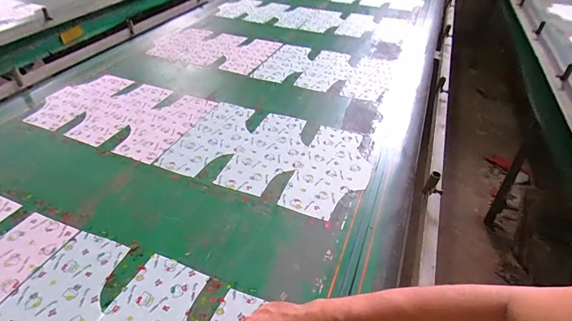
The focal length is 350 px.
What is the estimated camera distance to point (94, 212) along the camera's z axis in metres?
0.748

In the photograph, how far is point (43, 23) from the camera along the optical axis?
73.75 inches

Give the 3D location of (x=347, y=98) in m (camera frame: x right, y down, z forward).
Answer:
(0.207, -0.209, 1.182)

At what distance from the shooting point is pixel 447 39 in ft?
5.386

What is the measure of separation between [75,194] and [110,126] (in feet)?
0.957

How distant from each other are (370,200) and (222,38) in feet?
3.754

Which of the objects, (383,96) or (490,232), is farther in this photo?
(490,232)

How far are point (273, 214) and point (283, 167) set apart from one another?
15.7 cm

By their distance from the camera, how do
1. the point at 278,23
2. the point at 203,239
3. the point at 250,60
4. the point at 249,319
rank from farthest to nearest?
the point at 278,23 → the point at 250,60 → the point at 203,239 → the point at 249,319

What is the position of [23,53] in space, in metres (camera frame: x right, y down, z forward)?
(-1.376, -0.563, 1.842)

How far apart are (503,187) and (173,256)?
2111mm

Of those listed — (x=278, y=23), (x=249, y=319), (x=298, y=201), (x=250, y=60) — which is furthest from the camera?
(x=278, y=23)

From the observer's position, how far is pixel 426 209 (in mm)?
782

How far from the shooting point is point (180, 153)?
909 mm

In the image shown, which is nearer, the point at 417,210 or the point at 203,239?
the point at 203,239

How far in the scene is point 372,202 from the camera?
0.787 m

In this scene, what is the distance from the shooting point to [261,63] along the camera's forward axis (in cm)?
137.8

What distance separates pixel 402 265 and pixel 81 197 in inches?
27.42

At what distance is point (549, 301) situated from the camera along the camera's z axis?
0.353 m

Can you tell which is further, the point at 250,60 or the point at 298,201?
the point at 250,60

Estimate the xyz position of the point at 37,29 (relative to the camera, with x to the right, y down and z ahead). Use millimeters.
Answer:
(-1310, -693, 1850)

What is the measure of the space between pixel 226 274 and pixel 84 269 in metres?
0.262

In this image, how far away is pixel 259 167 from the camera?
2.836ft
